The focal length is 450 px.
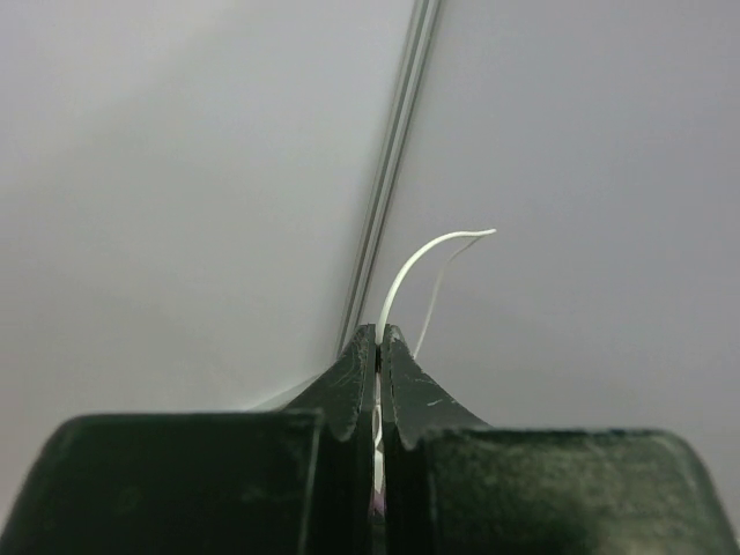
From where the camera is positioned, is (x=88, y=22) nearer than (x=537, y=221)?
Yes

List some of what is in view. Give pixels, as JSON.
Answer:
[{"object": "white cable", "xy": [397, 283]}]

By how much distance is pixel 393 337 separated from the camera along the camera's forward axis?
12.9 cm

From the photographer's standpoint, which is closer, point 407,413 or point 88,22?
point 407,413

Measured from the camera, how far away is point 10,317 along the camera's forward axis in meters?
0.45

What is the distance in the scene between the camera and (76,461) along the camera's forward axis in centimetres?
3.2

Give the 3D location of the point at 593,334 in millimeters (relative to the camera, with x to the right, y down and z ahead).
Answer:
(316, 82, 651)

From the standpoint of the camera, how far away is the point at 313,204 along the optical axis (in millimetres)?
715

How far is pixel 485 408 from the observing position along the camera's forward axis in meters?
0.78

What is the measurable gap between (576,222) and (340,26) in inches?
16.62

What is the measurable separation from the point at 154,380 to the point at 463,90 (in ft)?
2.05

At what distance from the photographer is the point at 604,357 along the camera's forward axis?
64.8 cm

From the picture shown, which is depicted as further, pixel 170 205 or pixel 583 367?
pixel 583 367

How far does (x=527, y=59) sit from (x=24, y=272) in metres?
0.67

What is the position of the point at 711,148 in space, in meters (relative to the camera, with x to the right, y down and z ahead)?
(0.400, -0.154, 0.532)

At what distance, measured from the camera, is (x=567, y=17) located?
593mm

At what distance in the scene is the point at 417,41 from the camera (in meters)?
0.70

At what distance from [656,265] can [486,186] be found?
26.1cm
